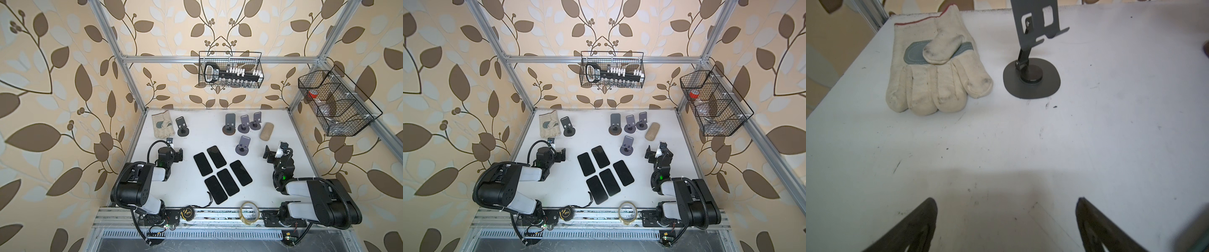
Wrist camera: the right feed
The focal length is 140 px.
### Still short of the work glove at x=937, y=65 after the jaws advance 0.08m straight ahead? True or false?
true

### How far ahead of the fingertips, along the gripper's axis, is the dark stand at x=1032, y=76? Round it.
about 0.14m

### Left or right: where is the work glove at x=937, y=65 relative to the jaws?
left

